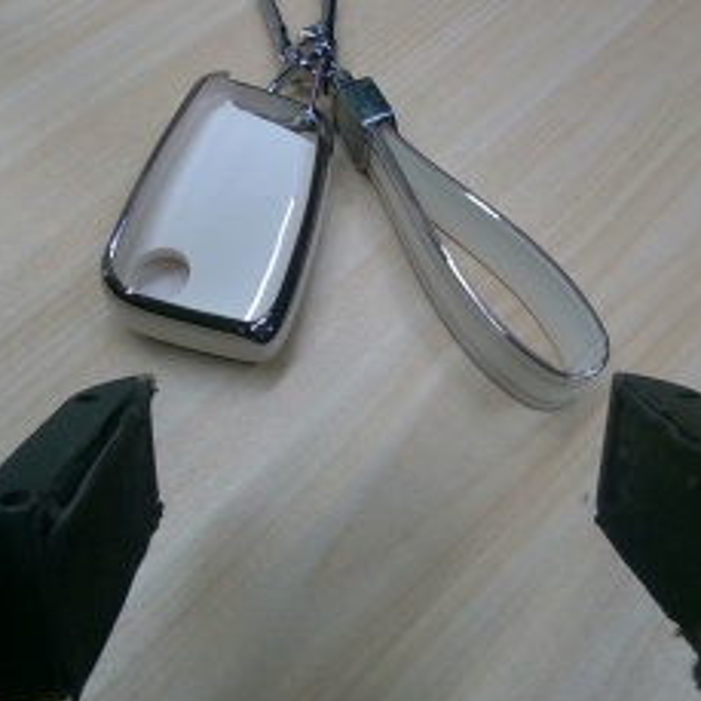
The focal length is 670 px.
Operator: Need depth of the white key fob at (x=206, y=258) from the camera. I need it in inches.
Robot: 5.6
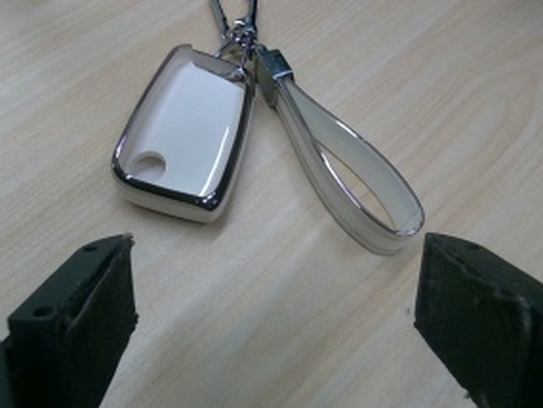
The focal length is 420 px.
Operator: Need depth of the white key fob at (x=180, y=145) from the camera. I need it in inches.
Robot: 5.8
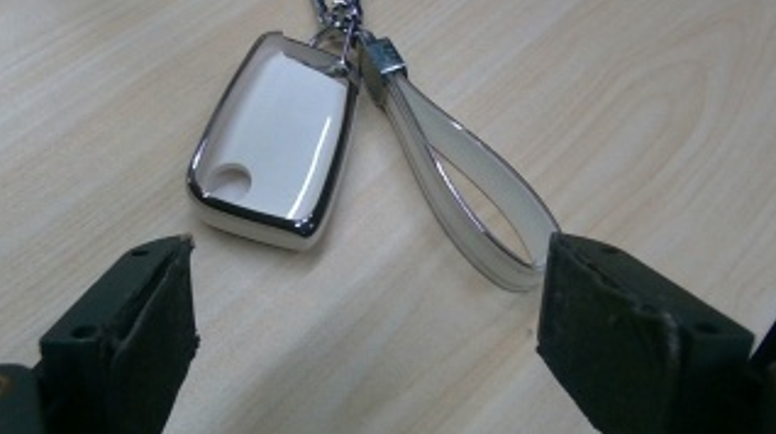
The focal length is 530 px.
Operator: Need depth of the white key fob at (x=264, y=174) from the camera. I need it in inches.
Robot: 6.0
